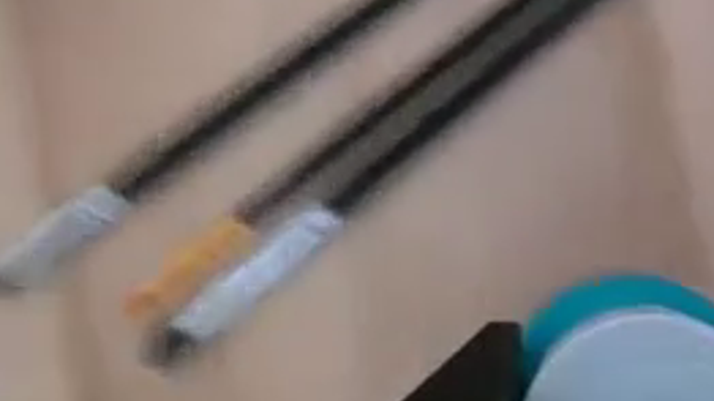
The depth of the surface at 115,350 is two hundred eight millimetres.
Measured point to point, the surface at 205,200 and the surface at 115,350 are thirty-eight millimetres apart.
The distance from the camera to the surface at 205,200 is two hundred three millimetres.
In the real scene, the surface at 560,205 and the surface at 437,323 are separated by thirty-six millimetres, point to point.
